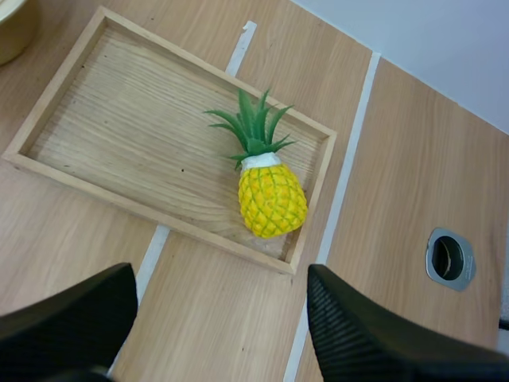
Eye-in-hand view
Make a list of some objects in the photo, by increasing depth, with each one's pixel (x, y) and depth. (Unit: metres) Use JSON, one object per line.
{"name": "yellow toy pineapple", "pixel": [272, 199], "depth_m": 0.256}
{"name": "wooden tray", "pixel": [122, 122], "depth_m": 0.280}

